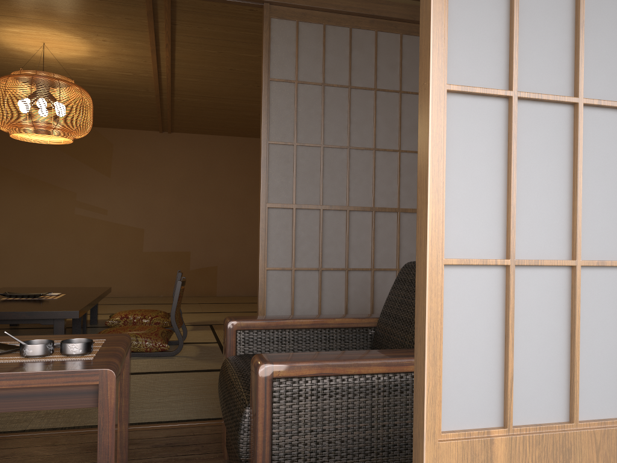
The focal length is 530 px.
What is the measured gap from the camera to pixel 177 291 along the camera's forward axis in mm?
3841

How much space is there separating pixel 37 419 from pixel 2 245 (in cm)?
602

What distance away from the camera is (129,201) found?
7971 mm

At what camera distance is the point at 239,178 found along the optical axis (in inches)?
330

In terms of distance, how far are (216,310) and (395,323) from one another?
15.9 ft

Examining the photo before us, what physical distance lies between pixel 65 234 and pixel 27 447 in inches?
245

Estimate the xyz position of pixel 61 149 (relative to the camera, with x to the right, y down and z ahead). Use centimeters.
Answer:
(-358, -134, 774)

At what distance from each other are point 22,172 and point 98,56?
3.55 meters

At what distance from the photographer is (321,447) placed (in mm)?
1331

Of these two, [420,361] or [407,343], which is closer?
[420,361]

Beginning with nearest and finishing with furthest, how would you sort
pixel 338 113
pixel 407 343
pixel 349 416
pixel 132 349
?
pixel 349 416 < pixel 407 343 < pixel 338 113 < pixel 132 349

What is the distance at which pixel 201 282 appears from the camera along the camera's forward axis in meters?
8.24

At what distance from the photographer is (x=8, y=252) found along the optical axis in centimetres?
756

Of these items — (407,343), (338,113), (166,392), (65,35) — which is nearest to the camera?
(407,343)

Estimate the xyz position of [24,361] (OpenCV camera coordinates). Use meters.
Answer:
(-0.74, 0.31, 1.39)

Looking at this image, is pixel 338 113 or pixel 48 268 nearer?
pixel 338 113

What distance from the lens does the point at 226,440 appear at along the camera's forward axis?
199 centimetres

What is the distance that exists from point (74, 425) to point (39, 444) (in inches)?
9.2

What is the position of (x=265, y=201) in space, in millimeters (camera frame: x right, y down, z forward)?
(-200, -188, 2475)

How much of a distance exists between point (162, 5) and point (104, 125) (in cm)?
440

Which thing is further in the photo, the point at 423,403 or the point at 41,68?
the point at 41,68

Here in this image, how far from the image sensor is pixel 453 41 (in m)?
3.34

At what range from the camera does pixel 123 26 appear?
417 cm
